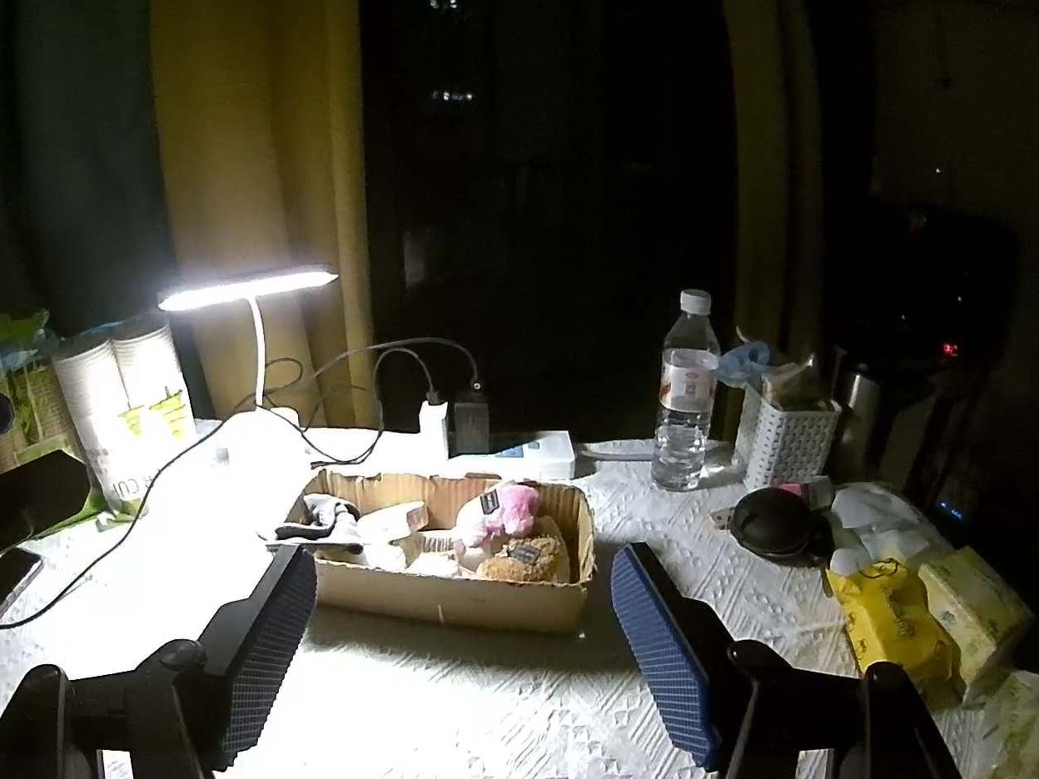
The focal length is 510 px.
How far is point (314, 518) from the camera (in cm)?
47.3
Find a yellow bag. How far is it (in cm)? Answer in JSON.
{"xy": [880, 637], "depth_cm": 27.2}
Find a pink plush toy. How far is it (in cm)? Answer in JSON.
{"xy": [505, 508], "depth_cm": 43.4}
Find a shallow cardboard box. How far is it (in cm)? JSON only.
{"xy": [473, 602], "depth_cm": 37.7}
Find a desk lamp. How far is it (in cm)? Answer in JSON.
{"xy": [246, 287], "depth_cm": 39.1}
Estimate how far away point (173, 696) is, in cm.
6.5
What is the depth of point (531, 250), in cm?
82.4
